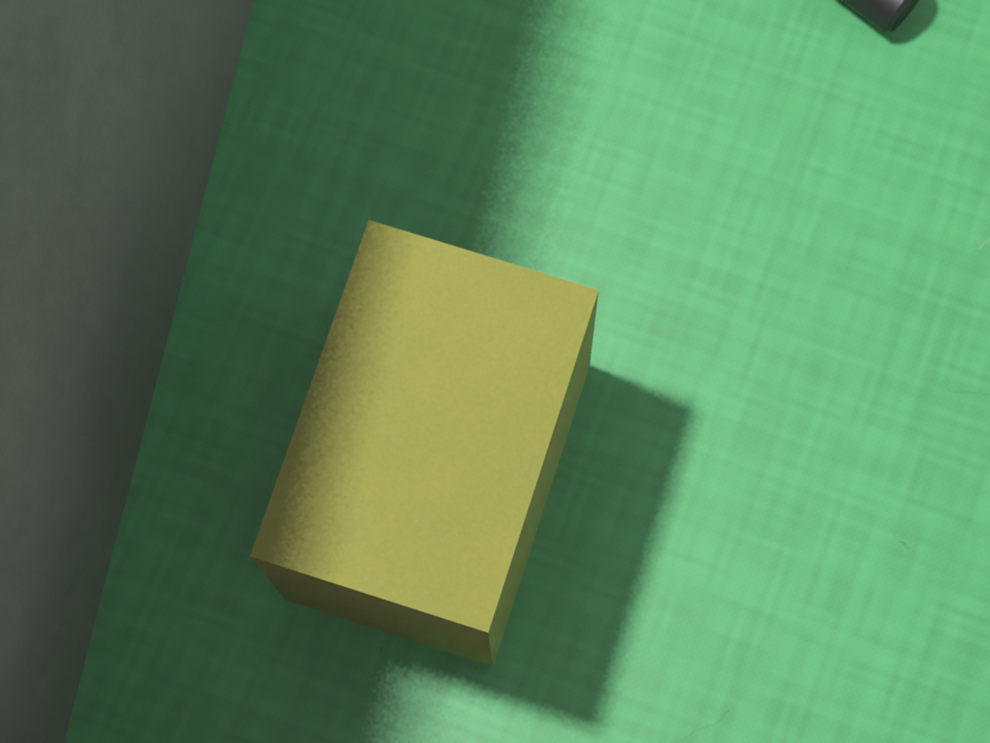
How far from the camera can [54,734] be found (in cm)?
39.2

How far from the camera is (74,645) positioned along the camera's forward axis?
0.39 meters

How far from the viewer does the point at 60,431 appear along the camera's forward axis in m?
0.35

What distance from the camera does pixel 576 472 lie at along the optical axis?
0.41 metres

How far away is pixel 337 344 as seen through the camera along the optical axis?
36.5 centimetres

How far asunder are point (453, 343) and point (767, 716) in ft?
0.32

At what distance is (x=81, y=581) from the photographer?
389 millimetres

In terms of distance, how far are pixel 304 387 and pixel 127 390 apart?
0.125 ft

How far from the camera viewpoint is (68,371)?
1.151 feet

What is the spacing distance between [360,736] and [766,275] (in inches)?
4.75

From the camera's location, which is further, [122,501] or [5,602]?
[122,501]

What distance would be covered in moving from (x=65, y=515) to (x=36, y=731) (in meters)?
0.04

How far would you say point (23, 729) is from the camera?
0.37m

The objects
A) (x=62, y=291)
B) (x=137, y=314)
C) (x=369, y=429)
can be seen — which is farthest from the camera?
(x=137, y=314)

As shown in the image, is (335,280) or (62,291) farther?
(335,280)

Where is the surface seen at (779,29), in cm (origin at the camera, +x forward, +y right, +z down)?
(43.4, 5.8, -7.0)

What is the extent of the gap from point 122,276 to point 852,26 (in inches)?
6.33

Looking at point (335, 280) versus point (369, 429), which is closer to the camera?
point (369, 429)

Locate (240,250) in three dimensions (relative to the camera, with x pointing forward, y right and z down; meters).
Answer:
(0.424, -0.051, -0.024)

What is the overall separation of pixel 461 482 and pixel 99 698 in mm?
93

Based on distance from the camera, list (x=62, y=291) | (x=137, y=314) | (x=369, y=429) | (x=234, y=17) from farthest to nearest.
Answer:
(x=234, y=17) > (x=137, y=314) > (x=369, y=429) > (x=62, y=291)

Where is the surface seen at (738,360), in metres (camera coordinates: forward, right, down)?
(0.417, 0.048, -0.002)

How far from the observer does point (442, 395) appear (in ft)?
1.19
